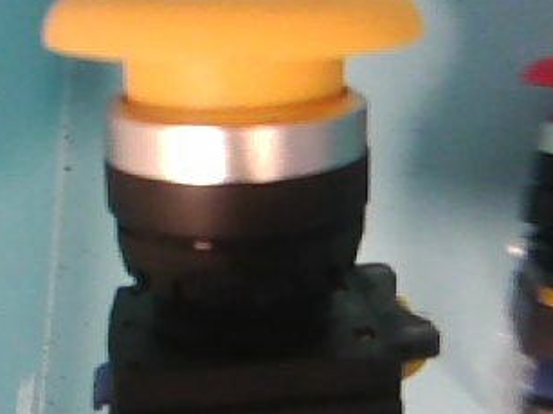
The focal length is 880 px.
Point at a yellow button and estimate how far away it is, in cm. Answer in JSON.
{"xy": [233, 44], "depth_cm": 8.5}
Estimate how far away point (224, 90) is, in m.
0.088
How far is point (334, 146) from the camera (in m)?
0.092
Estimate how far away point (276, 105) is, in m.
0.089
